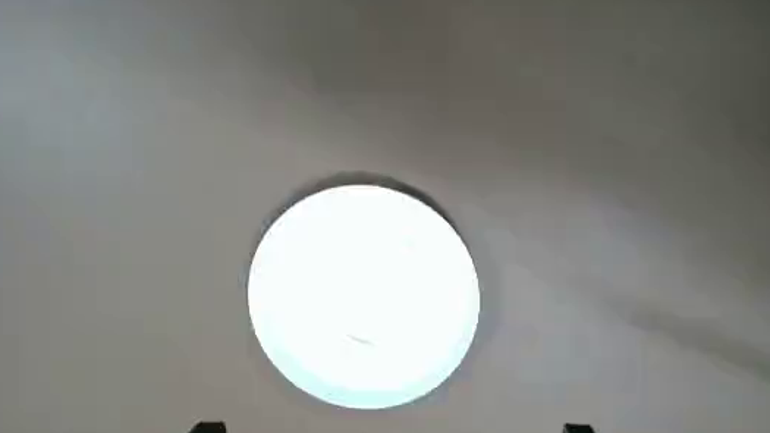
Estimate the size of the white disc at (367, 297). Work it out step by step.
Actual size ~ 18.6 cm
Opposite edges: (248, 297), (478, 297)
Size in pixels = 478 - 248 = 230 px
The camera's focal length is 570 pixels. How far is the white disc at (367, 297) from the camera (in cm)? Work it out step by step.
Distance from the camera = focal length * actual size / size in pixels = 570 * 18.6 / 230 = 46.1 cm
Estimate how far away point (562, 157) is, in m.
0.44
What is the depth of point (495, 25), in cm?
42.4
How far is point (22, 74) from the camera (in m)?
0.44
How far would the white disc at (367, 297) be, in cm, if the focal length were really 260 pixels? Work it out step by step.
Distance from the camera = focal length * actual size / size in pixels = 260 * 18.6 / 230 = 21.0 cm
